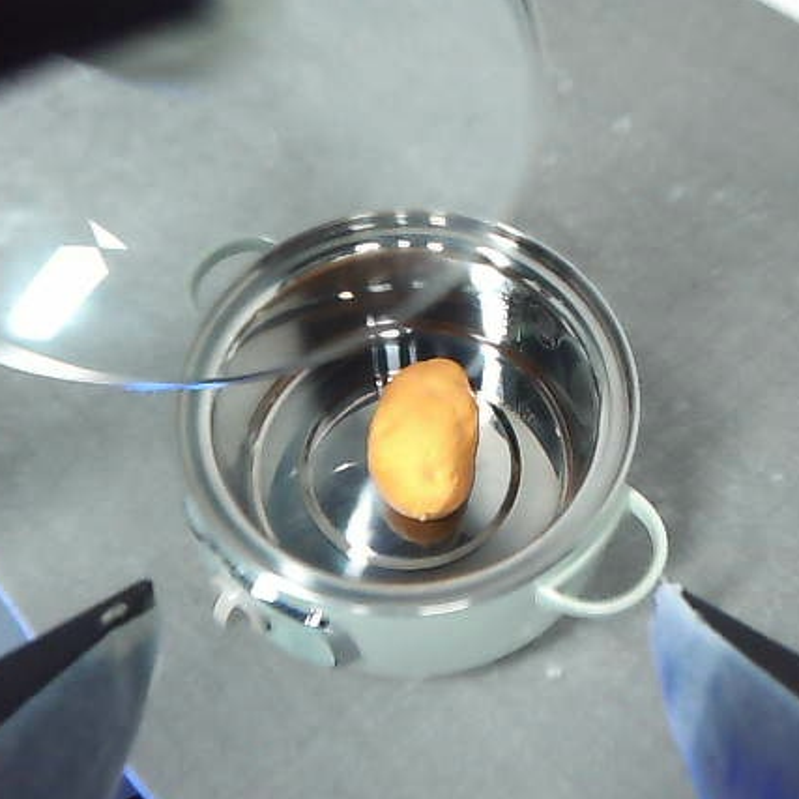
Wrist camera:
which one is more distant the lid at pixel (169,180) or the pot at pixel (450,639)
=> the lid
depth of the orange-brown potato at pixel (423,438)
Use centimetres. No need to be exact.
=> 45 centimetres
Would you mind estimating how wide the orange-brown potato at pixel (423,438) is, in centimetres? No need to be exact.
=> 6 centimetres
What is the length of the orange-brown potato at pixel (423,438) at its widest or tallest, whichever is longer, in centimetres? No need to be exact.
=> 9 centimetres
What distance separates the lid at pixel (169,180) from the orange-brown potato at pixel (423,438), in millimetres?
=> 377 millimetres
